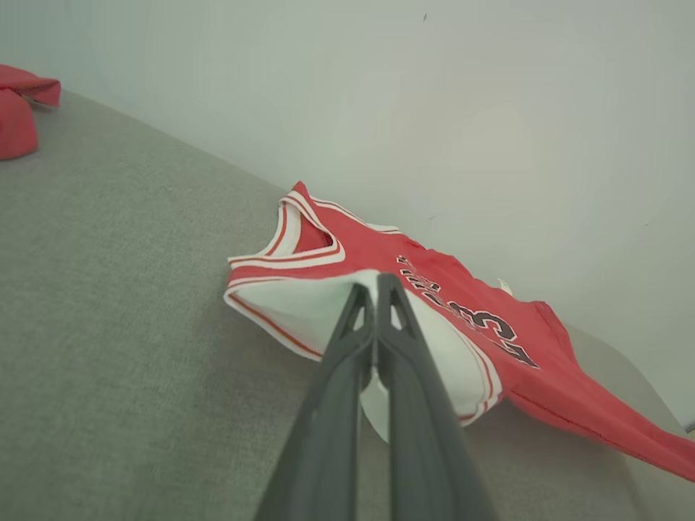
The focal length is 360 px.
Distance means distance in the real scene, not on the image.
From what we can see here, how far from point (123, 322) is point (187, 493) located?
0.324ft

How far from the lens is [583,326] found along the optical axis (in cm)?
77.0

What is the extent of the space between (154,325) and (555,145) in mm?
608

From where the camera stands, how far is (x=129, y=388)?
17.7cm

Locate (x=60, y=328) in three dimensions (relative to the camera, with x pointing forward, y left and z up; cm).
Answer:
(18.3, 14.8, -3.5)

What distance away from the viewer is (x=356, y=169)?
1.868 ft

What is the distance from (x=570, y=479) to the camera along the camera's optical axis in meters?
0.28

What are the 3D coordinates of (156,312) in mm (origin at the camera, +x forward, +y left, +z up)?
(213, 114, -31)

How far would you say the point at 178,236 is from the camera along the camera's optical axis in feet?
0.88

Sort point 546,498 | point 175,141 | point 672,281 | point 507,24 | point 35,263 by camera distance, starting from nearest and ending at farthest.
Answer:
point 35,263, point 546,498, point 175,141, point 507,24, point 672,281

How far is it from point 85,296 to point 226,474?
126 millimetres

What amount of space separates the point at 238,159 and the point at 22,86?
289 millimetres

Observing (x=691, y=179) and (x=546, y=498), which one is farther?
(x=691, y=179)

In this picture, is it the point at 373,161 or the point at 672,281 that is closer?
the point at 373,161

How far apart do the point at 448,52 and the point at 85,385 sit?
538 millimetres

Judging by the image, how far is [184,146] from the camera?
383mm

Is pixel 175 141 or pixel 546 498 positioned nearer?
pixel 546 498

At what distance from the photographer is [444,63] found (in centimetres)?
48.9

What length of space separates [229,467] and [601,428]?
267 millimetres

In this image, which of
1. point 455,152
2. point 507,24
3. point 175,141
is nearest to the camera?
point 175,141

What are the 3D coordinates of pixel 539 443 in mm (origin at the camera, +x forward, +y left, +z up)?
(289, -169, -162)

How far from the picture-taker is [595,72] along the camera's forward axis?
1.616 ft

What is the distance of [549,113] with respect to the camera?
1.719ft
